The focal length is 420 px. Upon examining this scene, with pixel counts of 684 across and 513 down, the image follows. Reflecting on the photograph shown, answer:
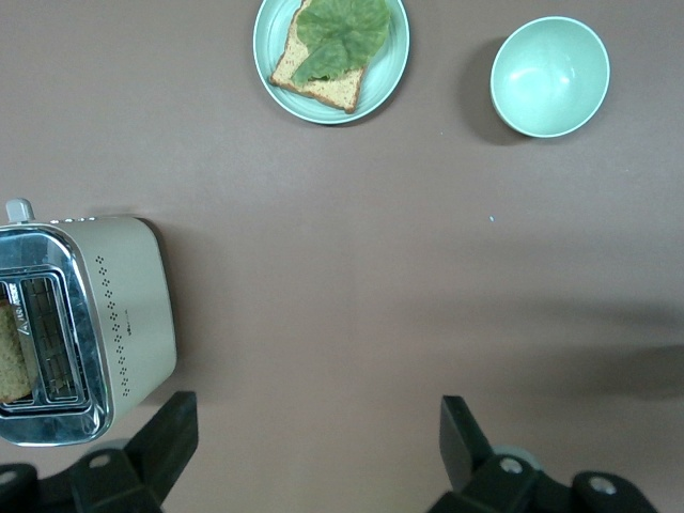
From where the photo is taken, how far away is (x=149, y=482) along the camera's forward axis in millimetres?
114

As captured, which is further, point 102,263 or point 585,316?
point 585,316

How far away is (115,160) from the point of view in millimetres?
588

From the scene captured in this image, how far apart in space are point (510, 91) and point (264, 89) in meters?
0.322

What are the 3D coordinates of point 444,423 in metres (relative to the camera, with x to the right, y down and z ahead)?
(0.035, 0.057, 0.145)

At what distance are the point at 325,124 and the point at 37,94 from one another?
41.1 cm

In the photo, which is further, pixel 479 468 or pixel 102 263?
pixel 102 263

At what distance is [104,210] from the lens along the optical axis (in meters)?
0.600

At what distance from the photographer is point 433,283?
1.914 ft

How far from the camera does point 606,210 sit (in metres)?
0.552

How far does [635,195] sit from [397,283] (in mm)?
337

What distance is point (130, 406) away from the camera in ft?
1.649

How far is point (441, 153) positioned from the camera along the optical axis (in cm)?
55.6

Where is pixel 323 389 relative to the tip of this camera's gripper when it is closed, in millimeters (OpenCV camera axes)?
(-23, 130, 455)

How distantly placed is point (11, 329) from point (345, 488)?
1.637 ft

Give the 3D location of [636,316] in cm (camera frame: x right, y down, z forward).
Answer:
(40.4, 7.7, 57.0)

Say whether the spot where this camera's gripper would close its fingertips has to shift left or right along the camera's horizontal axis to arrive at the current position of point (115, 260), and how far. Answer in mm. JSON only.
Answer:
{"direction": "left", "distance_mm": 262}

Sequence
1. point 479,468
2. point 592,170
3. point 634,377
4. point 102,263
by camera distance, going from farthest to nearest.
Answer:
point 634,377, point 592,170, point 102,263, point 479,468

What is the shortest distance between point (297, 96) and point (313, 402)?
43.8 cm

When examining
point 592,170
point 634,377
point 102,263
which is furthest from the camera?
point 634,377

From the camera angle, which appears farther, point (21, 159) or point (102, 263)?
point (21, 159)

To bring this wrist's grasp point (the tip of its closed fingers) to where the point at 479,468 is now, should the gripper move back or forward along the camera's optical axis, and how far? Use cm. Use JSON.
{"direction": "back", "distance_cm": 5.6}

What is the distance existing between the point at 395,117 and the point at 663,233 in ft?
1.284

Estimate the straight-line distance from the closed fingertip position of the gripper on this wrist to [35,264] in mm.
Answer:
414

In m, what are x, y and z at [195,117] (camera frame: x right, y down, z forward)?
(-0.208, -0.200, 0.570)

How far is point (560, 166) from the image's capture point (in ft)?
1.795

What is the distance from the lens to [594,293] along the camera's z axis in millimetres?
570
